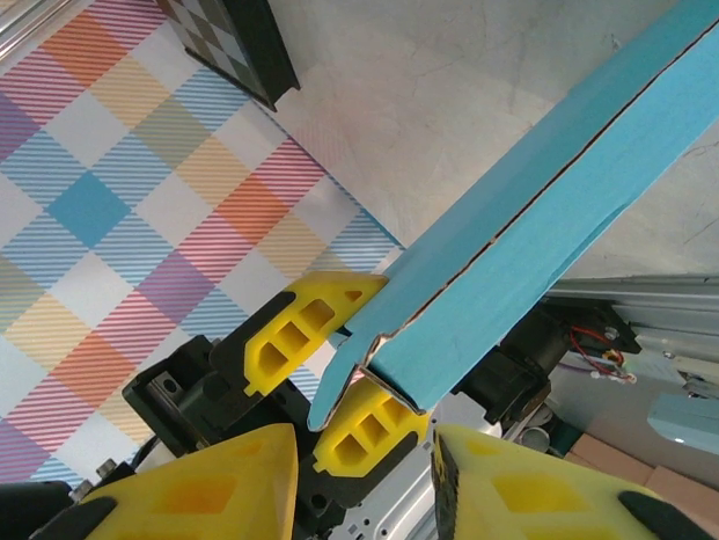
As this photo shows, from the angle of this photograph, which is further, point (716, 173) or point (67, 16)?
point (67, 16)

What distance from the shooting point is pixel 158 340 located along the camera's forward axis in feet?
2.33

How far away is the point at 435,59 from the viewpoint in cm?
33.3

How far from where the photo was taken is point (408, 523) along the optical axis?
42.6 cm

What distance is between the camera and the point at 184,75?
2.401ft

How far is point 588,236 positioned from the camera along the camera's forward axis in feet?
0.43

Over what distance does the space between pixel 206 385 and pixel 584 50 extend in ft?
0.82

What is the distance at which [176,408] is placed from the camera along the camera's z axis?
0.17 m

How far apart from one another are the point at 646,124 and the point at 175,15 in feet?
1.81

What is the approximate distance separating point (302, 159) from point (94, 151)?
1.060 feet

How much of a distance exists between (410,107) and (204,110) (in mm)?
461

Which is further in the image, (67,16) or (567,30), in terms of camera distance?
(67,16)

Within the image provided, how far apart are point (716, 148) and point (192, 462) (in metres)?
0.28

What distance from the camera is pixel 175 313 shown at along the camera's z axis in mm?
718

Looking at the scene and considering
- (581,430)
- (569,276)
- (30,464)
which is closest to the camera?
(569,276)

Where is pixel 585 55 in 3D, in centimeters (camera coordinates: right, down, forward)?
(12.1, -11.5, 24.4)

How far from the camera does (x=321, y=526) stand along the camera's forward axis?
0.18 metres

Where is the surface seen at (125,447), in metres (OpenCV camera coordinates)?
(-0.363, 0.276, 0.695)

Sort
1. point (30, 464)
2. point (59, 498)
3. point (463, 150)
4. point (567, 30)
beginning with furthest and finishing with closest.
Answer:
point (30, 464) → point (463, 150) → point (567, 30) → point (59, 498)

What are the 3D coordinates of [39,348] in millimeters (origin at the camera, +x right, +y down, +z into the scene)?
(-479, 117, 671)

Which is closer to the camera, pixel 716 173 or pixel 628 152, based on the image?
pixel 628 152

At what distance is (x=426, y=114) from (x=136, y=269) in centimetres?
53.0

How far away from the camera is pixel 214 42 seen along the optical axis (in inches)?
19.67
